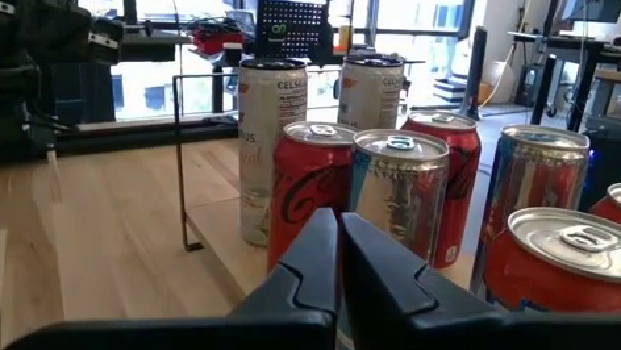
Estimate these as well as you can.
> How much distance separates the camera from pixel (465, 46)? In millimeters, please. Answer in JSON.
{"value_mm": 5110}
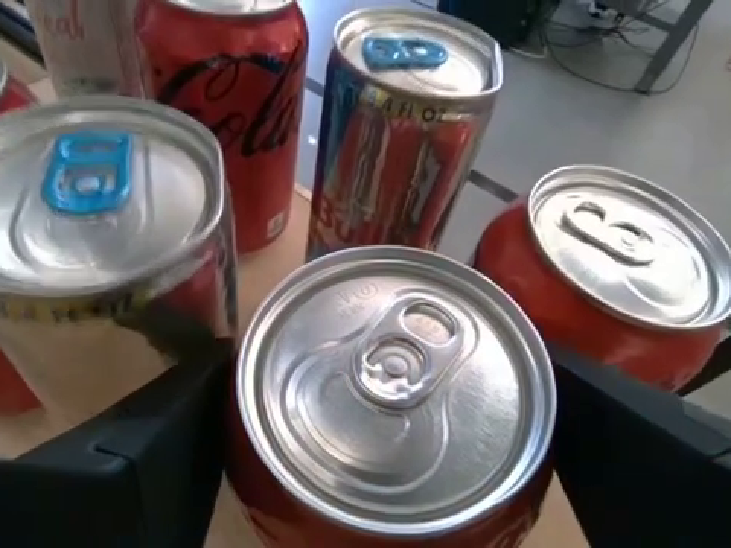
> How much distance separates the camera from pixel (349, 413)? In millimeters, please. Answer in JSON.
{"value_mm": 81}
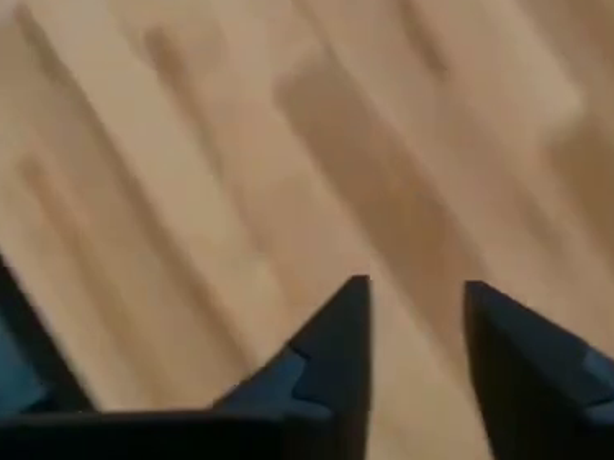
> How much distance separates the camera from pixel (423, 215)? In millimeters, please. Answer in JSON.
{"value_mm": 276}
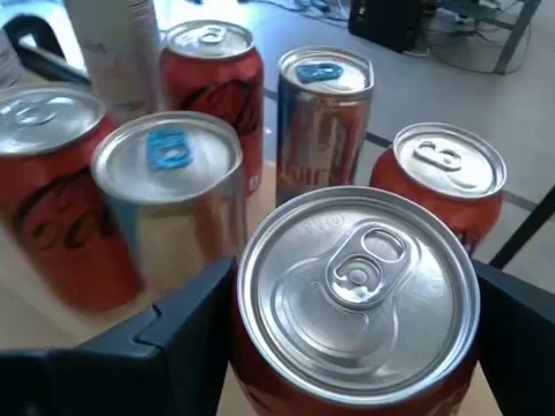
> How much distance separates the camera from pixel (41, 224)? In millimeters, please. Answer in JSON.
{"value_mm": 176}
